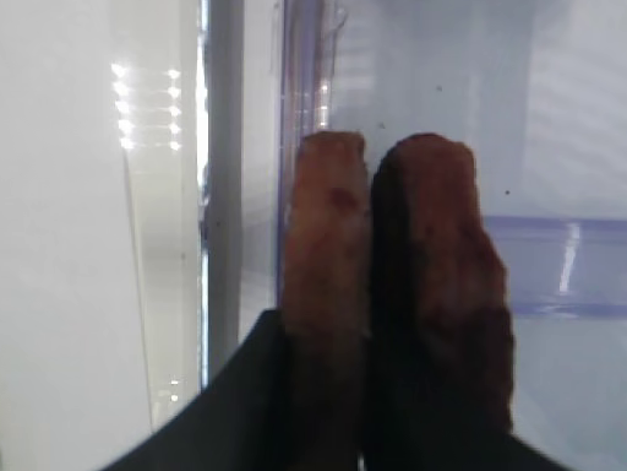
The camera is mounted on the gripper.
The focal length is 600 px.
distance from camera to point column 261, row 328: 11 centimeters
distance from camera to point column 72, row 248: 19 centimeters
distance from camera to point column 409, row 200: 12 centimeters
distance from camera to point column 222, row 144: 18 centimeters
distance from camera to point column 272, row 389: 9 centimeters
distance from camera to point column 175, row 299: 19 centimeters
